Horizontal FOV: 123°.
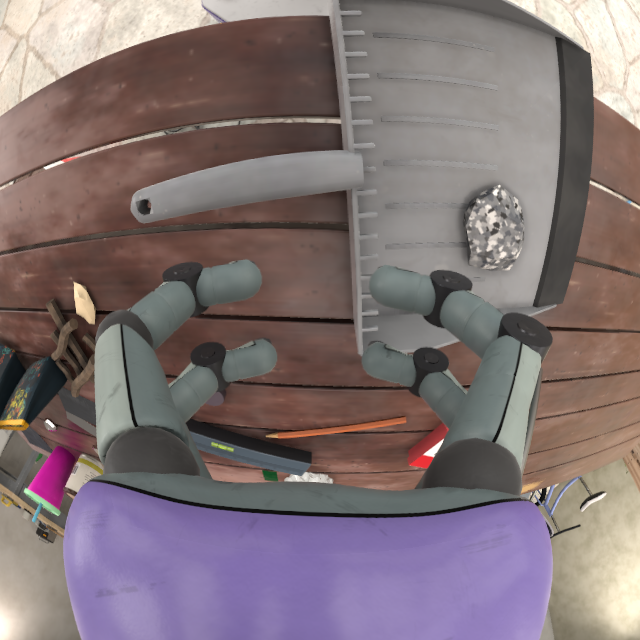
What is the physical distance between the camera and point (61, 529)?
133.5cm

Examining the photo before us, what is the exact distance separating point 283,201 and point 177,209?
0.255 feet

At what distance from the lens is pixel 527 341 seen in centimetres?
6.7

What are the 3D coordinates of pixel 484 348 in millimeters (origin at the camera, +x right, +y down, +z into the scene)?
(49, 8, 79)

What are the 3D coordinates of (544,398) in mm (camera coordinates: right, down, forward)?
(300, 105, 310)

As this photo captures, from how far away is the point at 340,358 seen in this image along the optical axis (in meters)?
0.27

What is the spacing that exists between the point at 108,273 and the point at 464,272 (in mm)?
307

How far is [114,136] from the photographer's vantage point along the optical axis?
0.16 meters

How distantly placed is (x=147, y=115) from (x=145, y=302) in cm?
17.0

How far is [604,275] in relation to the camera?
0.21 metres

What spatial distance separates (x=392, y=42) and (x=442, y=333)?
8.20 inches

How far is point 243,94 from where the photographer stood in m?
0.15

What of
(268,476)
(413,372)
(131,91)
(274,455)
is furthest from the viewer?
(268,476)

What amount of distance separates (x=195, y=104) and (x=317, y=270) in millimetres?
152

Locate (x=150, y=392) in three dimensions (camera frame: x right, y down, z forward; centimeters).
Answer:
(-3.5, 1.5, 5.3)

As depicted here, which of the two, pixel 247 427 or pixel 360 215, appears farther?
pixel 247 427

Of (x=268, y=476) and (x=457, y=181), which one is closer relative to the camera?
(x=457, y=181)

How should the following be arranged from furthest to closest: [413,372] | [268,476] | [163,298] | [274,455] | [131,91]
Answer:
[268,476]
[274,455]
[131,91]
[413,372]
[163,298]

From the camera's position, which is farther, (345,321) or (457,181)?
(345,321)

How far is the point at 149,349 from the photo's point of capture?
0.223 ft

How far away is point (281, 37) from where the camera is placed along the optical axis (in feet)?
0.42

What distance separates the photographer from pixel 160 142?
0.539 feet

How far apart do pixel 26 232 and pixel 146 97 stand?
0.20m
